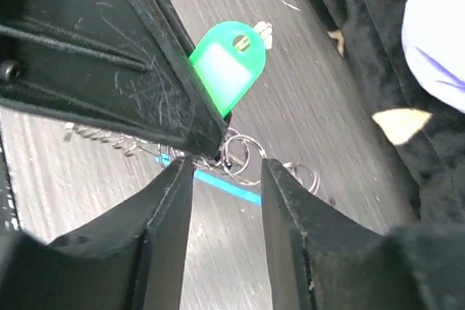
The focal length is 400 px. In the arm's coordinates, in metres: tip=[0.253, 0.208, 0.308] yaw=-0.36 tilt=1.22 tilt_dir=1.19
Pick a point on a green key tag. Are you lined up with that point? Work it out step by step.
Green key tag: at (229, 57)
Spot straight below the gripper: (212, 229)
Offset right in the image: about -0.001 m
Offset up in the image: about 0.030 m
Image right, in the arm's axes = (cos(yaw), sin(yaw)) = (cos(-0.36), sin(-0.36)) = (0.936, -0.352)
Image up, in the arm's axes = (-sin(yaw), cos(yaw)) = (0.352, 0.936)
Move = offset right * image right + offset up * image up = -0.001 * (0.936, -0.352) + 0.030 * (0.352, 0.936) = (0.010, 0.028) m
Target = tip + move = (0.253, 0.208) + (0.010, 0.028) = (0.263, 0.236) m
Distance to move = sqrt(0.010^2 + 0.028^2) = 0.030 m
Lined up (within 0.02 m)? 0.030 >= 0.02, so no
